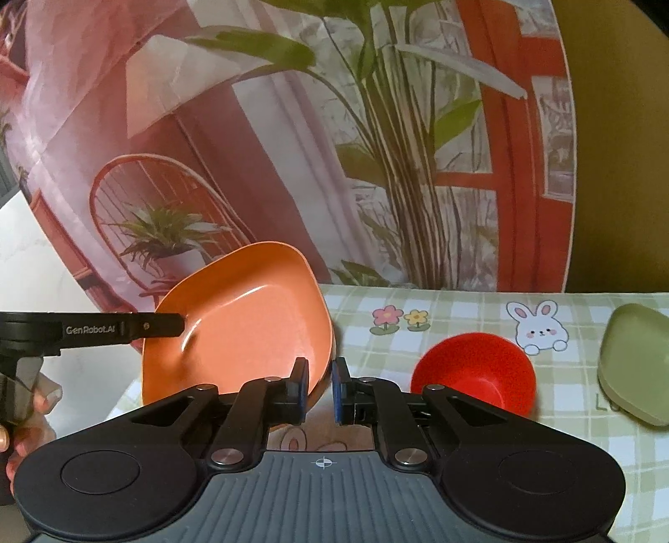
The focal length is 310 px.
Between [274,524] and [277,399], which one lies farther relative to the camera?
[277,399]

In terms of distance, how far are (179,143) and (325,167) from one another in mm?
239

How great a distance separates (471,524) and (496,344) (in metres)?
0.28

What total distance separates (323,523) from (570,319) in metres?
0.41

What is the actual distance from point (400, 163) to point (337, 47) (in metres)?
0.16

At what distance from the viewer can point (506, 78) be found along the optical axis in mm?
226

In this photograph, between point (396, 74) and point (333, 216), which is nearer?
point (396, 74)

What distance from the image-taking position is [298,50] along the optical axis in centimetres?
28.3

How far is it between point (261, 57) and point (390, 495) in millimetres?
415

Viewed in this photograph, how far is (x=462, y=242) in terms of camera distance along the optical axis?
401 mm

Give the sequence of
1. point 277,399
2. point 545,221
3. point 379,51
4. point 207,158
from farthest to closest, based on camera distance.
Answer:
point 207,158
point 545,221
point 379,51
point 277,399

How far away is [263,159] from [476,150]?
28.6 centimetres

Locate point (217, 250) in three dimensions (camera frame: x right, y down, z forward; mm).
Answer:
(-202, -80, 610)

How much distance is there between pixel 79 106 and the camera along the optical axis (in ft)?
1.27

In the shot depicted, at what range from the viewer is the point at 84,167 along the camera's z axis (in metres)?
0.49

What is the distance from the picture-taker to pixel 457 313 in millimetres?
382

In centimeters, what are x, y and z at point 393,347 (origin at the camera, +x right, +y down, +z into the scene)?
(9.5, 7.1, 37.5)

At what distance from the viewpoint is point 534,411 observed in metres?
0.24

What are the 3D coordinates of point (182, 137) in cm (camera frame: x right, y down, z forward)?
(-20.8, -23.6, 41.0)

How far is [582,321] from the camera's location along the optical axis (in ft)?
0.94

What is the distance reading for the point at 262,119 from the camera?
0.36m

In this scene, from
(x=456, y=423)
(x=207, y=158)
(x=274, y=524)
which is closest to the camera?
(x=274, y=524)

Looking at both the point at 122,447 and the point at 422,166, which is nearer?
the point at 122,447
